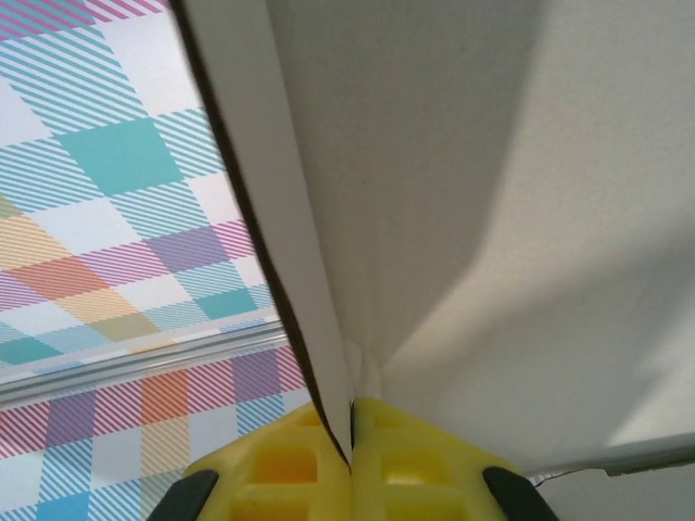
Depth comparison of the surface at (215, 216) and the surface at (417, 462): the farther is the surface at (215, 216).
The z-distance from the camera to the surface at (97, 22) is 31.5 centimeters.
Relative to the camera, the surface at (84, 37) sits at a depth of 32.2 centimeters.
